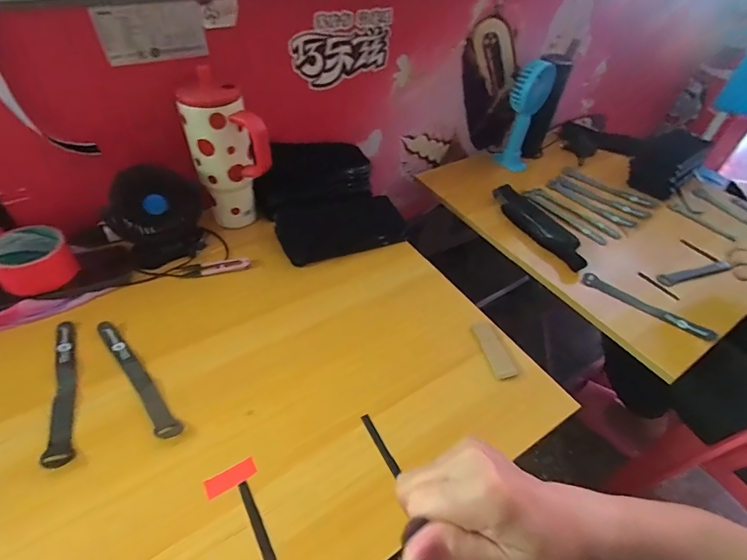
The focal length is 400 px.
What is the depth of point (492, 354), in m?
0.514
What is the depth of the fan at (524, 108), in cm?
86.2
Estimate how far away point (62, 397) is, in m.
0.445
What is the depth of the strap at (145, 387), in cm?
47.1
